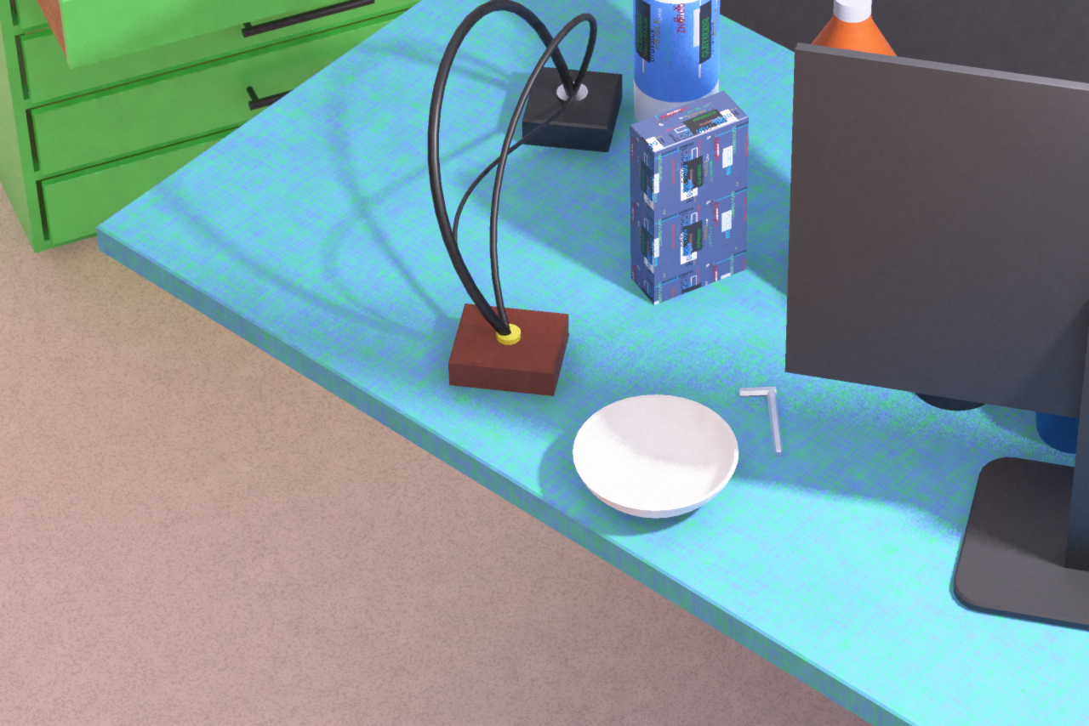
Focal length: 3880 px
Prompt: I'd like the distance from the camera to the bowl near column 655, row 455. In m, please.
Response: 3.16 m.

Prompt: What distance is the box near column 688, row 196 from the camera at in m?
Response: 3.23 m.

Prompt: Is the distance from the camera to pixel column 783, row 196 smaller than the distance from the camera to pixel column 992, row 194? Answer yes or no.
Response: No.

